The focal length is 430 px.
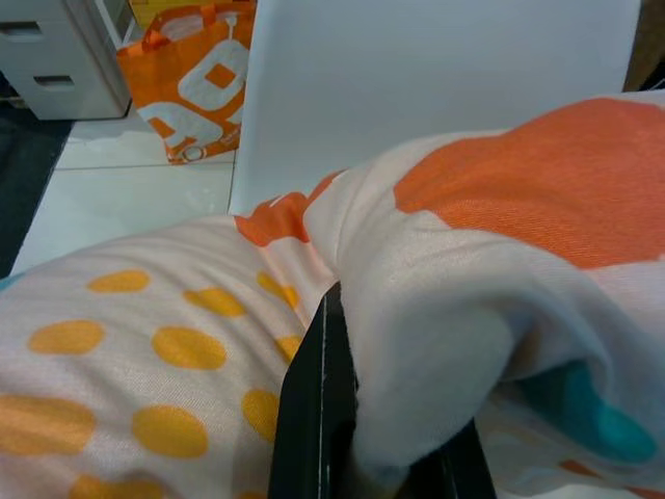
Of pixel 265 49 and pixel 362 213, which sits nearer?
pixel 362 213

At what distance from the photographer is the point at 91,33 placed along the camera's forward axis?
108.8 cm

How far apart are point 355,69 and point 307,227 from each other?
320 millimetres

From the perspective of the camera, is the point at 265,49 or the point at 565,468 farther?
the point at 265,49

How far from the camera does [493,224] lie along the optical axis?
0.067m

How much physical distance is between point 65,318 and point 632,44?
468mm

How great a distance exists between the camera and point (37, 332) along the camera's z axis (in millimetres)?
89

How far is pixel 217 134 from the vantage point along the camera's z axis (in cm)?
113.0

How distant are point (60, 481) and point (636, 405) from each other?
9.1 cm

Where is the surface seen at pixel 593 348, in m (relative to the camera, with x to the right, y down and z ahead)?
(0.037, 0.014, 0.060)

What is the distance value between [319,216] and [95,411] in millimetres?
73

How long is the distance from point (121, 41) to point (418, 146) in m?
1.310

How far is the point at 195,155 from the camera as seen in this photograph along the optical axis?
1.161 metres

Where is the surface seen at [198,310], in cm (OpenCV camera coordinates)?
(-3.2, 1.5, 10.1)

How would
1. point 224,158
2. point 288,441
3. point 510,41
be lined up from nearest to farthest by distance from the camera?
1. point 288,441
2. point 510,41
3. point 224,158

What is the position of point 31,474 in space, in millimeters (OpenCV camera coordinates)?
(-50, 37, 70)

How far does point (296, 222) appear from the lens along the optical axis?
0.151 m

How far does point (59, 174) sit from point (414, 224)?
1353 mm

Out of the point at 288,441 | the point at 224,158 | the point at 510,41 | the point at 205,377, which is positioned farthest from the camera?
the point at 224,158

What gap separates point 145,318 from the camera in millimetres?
95

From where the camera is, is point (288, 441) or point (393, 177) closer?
point (288, 441)

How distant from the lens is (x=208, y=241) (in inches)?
5.32

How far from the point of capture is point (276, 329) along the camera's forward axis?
0.108 m
